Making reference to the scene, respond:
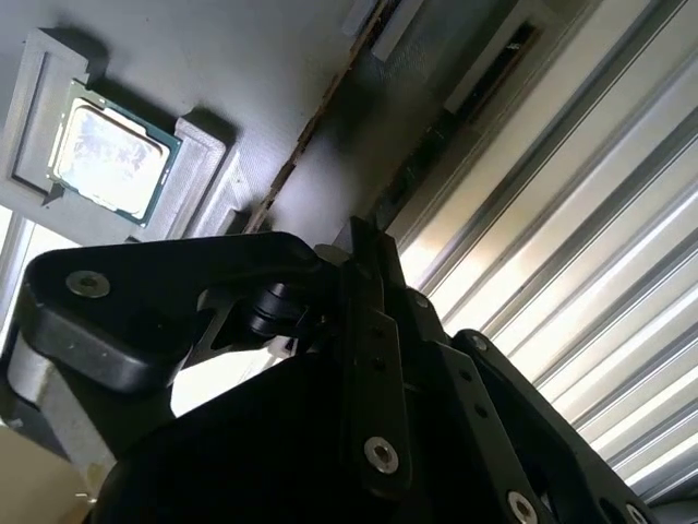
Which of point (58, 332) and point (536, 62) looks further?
point (536, 62)

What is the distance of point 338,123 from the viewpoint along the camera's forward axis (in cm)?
14.8

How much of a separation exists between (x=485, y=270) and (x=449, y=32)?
94 millimetres

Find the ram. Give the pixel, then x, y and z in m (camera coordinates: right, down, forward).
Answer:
[315,114], at (-0.011, -0.050, 0.146)

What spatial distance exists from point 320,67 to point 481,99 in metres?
0.05

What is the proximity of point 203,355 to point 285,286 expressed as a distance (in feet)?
0.08

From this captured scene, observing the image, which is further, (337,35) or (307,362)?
(337,35)

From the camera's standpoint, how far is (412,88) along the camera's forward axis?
0.468ft

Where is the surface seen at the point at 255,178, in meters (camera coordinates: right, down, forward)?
(-0.033, -0.030, 0.156)

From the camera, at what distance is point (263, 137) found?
0.490ft

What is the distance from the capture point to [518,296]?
0.623ft

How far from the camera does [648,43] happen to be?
14.3cm

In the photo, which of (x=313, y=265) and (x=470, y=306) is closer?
(x=313, y=265)

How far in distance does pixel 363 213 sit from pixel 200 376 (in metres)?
0.12

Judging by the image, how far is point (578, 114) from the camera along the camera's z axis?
6.06 inches

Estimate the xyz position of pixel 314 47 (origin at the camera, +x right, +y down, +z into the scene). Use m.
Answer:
(-0.011, -0.068, 0.136)

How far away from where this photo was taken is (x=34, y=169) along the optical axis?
148 mm

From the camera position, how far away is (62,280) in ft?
0.23
